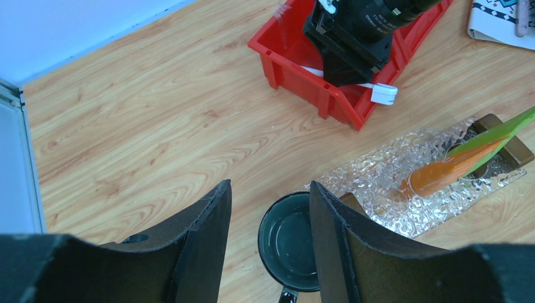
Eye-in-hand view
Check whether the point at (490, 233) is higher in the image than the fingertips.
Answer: no
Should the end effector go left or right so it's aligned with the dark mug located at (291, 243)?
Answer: right
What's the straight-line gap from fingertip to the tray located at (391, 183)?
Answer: 0.252m
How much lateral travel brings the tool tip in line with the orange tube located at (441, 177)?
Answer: 0.141m to the right
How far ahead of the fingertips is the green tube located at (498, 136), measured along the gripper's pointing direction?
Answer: 0.056m
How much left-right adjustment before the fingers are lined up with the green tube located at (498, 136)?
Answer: 0.169m to the right
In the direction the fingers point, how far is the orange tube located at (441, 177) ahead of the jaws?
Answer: 0.046m
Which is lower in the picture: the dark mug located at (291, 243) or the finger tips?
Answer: the dark mug located at (291, 243)
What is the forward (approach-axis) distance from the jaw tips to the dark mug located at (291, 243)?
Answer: 0.044m
